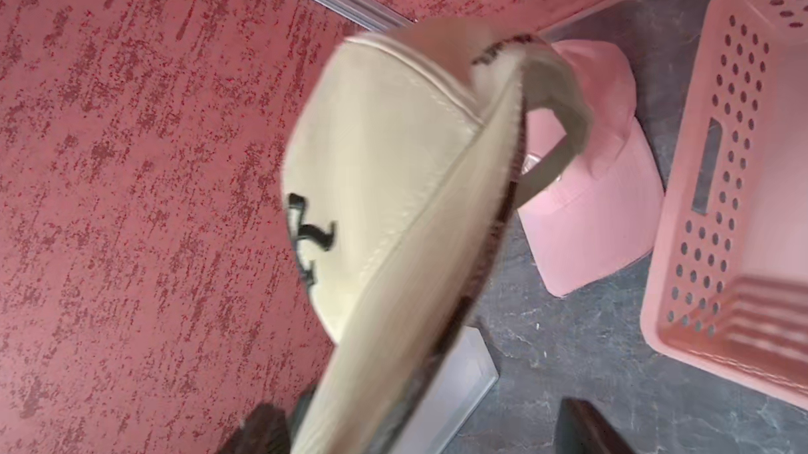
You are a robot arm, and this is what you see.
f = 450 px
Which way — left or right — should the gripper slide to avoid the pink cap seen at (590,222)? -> Left
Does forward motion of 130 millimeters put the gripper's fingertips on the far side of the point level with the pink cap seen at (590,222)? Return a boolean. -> False
